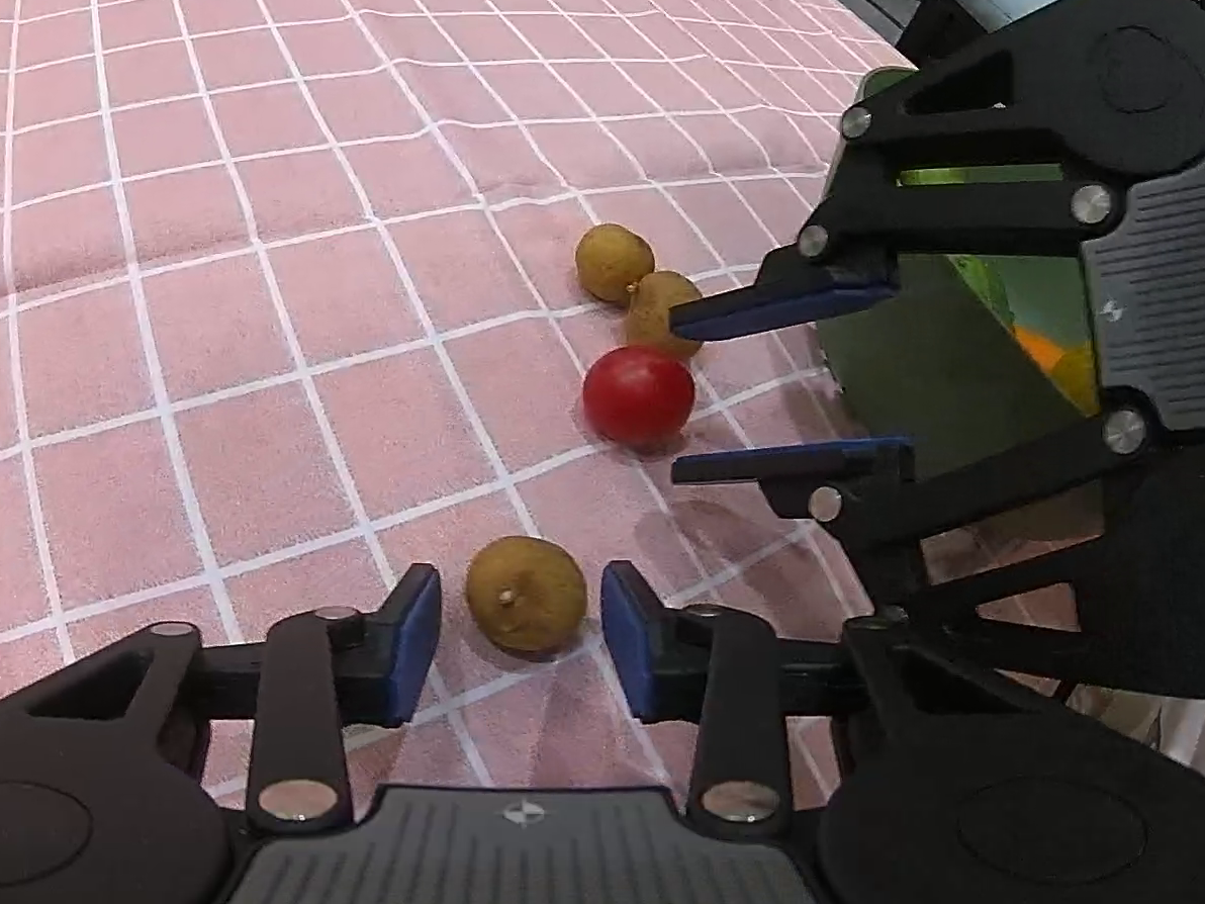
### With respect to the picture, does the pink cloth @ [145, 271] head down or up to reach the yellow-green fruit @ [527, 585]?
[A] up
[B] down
B

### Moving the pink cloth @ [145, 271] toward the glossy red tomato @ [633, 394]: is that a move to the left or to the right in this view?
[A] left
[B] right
B

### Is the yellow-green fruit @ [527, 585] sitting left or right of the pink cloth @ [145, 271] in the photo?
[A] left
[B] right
B

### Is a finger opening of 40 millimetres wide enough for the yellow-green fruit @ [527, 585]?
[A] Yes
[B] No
A

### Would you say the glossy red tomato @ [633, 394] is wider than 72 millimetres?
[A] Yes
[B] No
B

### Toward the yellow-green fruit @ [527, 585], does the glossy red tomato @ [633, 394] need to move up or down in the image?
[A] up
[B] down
B

